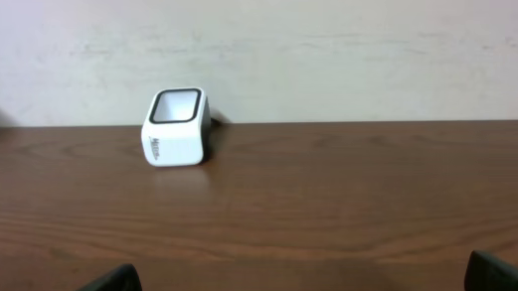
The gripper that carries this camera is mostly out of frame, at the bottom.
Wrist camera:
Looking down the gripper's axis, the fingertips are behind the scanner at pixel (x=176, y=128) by 37.5cm.
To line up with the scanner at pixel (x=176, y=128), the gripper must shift left.
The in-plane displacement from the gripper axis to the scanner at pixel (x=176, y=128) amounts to 17.4cm to the left and 6.8cm down.
